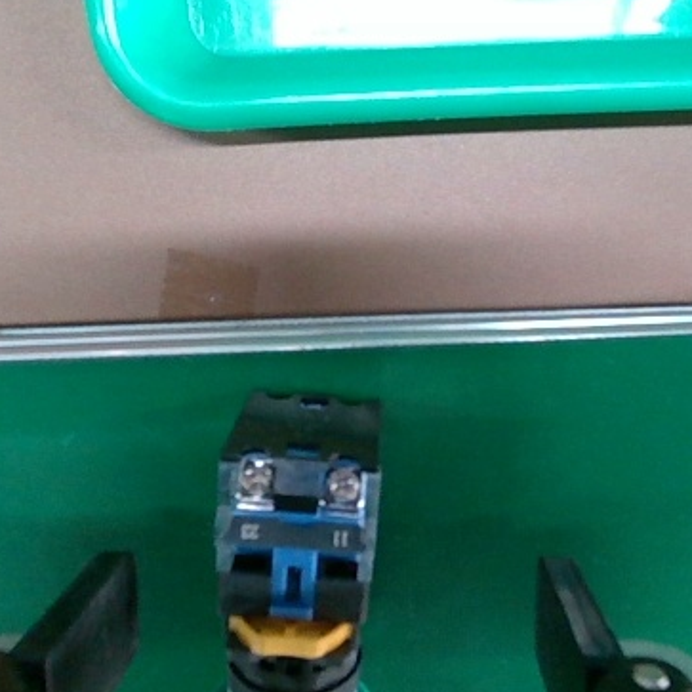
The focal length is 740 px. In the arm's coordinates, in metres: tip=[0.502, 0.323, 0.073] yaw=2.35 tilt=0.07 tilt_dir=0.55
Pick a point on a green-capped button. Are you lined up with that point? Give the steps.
Green-capped button: pixel (298, 586)
Spot straight below the gripper: (343, 580)
Gap right in the picture ≈ -0.006 m
Gap up in the picture ≈ 0.016 m
Picture right, in the arm's axes = (cos(yaw), sin(yaw)) = (cos(2.35), sin(2.35)) = (-0.703, 0.711)
Picture up, in the arm's axes = (-sin(yaw), cos(yaw)) = (-0.711, -0.703)
Move = gap right × picture right + gap up × picture up = -0.006 × (-0.703, 0.711) + 0.016 × (-0.711, -0.703) = (-0.007, -0.016) m
Target = tip + move = (0.502, 0.323) + (-0.007, -0.016) = (0.495, 0.307) m
Distance to move = √((-0.007)² + (-0.016)²) = 0.017 m
Lined up (within 0.02 m)? 0.017 < 0.02, so yes
